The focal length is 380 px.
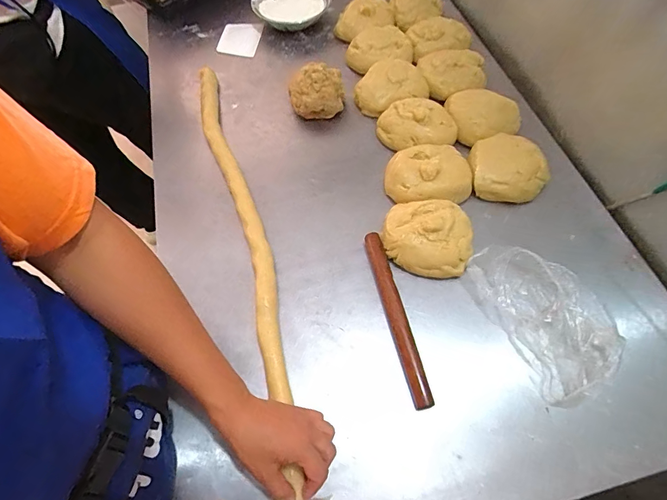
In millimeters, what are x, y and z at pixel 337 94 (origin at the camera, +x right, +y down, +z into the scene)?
(7, -312, 761)

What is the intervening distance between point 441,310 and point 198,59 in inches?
31.45

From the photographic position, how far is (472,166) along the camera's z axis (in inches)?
27.07

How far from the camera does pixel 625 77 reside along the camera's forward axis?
74.3 centimetres

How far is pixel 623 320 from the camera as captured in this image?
574 millimetres

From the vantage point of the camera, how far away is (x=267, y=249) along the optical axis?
63.5 centimetres

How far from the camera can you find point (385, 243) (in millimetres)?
625

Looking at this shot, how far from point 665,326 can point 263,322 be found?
0.606 meters

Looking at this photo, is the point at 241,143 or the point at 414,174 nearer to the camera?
the point at 414,174

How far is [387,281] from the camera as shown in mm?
599

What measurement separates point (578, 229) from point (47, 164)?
72.8 centimetres

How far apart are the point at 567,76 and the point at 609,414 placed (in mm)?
728

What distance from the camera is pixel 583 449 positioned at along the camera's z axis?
1.627 ft

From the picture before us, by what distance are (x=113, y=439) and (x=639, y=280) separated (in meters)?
0.740

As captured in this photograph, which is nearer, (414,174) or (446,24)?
(414,174)

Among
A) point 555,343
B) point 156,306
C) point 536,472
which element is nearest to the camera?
point 156,306

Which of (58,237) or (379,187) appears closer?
(58,237)

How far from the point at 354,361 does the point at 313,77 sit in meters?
0.536

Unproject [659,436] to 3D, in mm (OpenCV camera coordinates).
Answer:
(431, 247, 501)

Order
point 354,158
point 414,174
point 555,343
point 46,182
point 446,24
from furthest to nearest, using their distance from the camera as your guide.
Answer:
point 446,24 → point 354,158 → point 414,174 → point 555,343 → point 46,182

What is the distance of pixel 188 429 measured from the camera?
512 millimetres

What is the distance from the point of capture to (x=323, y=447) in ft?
1.511

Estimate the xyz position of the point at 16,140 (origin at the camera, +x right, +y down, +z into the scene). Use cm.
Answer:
(-24.1, -8.4, 28.9)
